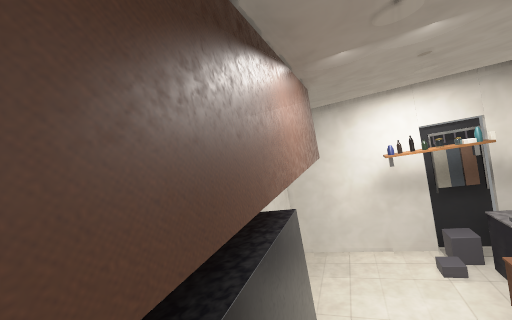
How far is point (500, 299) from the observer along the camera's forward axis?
113.02 inches

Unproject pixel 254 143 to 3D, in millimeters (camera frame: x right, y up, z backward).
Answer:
(-6, 63, -885)

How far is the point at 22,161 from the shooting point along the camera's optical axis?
252 millimetres

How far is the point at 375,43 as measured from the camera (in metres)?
1.773

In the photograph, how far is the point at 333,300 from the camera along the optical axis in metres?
3.413

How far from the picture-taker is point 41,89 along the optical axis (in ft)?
0.915

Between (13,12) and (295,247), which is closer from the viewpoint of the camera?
(13,12)

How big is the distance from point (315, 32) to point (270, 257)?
1287 mm

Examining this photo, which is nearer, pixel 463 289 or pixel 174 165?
pixel 174 165

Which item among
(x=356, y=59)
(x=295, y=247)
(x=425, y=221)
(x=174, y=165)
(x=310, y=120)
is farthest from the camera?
(x=425, y=221)

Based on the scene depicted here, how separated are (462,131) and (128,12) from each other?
512.9 centimetres

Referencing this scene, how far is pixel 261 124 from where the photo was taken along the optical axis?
0.995 metres

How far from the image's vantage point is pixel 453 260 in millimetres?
3517

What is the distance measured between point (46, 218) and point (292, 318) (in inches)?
45.76

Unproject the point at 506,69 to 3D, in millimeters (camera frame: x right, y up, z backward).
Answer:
(3862, 1395, -3585)

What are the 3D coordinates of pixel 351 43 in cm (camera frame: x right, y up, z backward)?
(69.1, 84.3, -168.1)

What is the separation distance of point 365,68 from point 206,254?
8.452 ft

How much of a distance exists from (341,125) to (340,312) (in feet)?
10.189

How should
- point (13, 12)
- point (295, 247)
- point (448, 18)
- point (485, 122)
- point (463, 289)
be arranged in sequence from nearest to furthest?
point (13, 12) < point (295, 247) < point (448, 18) < point (463, 289) < point (485, 122)

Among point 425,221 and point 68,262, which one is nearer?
point 68,262

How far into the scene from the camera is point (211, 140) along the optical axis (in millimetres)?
609

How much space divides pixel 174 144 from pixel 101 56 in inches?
7.41

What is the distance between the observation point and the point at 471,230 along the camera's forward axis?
12.340 feet
